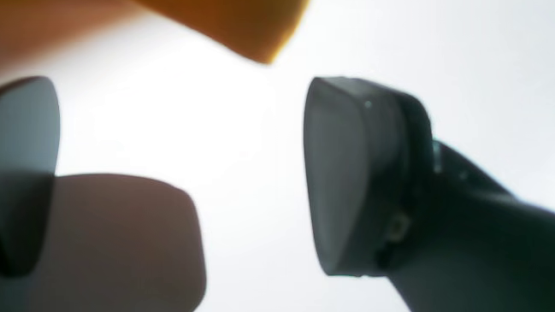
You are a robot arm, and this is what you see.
distance from camera to point 415,86: 154 millimeters.
depth reading for point 134,185: 118 millimeters.
camera range to point 187,214: 119 millimeters.
depth to point 108,79: 124 millimeters.
farther from viewpoint point 434,20 vs point 296,93: Point 434,20.
Euclidean distance point 186,298 to point 187,214: 21 millimeters.
estimated depth of point 186,298: 112 millimeters.
